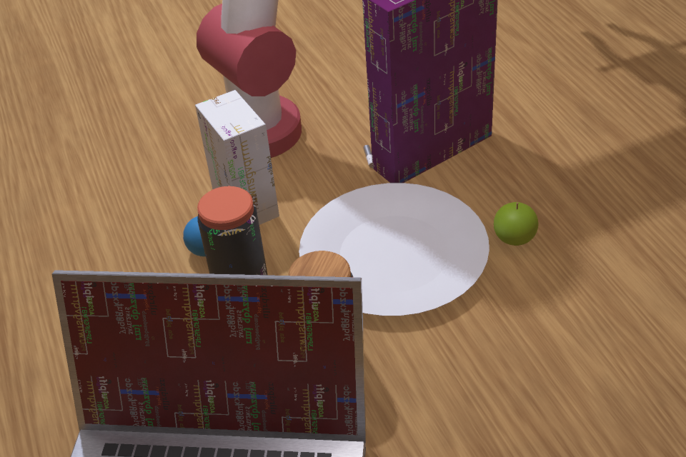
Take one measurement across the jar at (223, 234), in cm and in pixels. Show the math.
Actual span: about 7.1 cm
Endpoints: (202, 238), (259, 228)
Span in the image = sqrt((259 - 202)^2 + (238 - 228)^2) = 58 px
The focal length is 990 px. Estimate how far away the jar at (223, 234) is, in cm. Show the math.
Distance from the camera = focal length * actual span / span in the image = 990 * 7.1 / 58 = 121.2 cm
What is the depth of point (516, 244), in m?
1.334
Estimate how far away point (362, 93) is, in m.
1.632
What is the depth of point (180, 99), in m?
1.655
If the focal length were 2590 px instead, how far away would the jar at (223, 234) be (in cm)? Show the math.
Distance from the camera = focal length * actual span / span in the image = 2590 * 7.1 / 58 = 317.1 cm
